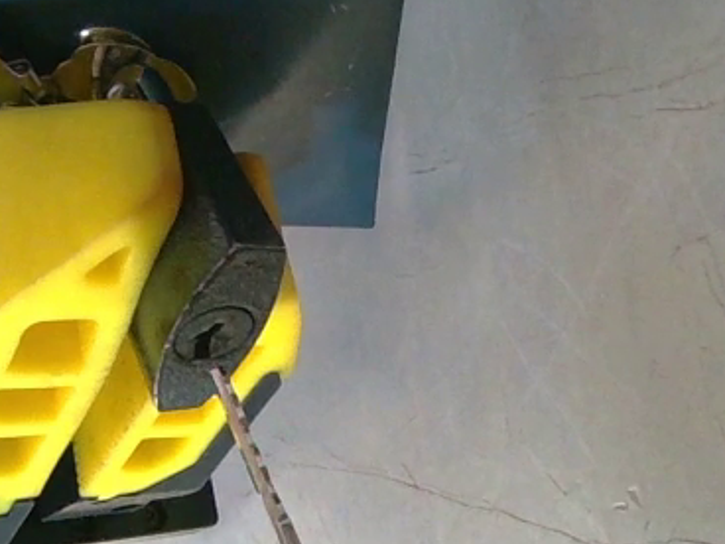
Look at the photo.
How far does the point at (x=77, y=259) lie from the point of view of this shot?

0.089 metres

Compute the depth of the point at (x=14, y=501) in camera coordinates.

0.113 metres

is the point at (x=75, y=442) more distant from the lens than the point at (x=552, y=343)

no

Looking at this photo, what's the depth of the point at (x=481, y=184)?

0.186 metres

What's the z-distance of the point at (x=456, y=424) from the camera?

0.183 metres

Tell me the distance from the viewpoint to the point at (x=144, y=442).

0.123 metres

